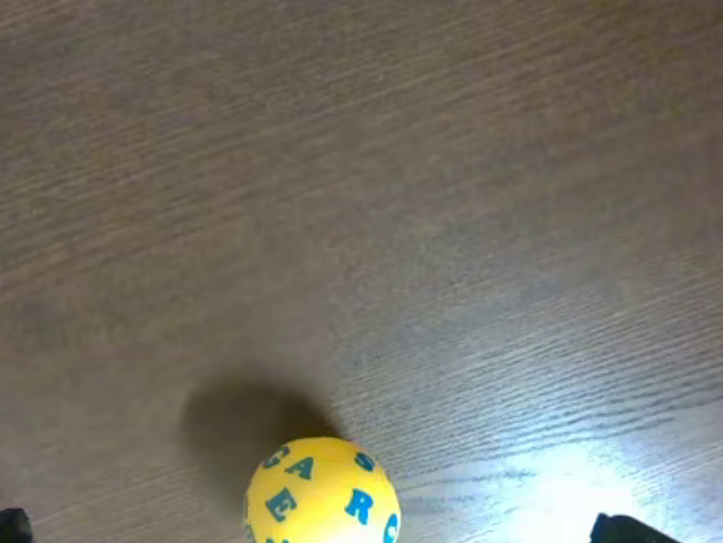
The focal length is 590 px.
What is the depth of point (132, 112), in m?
0.26
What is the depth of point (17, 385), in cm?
26.7
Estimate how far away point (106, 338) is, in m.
0.27
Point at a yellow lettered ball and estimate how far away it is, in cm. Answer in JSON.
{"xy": [321, 509], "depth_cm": 22.8}
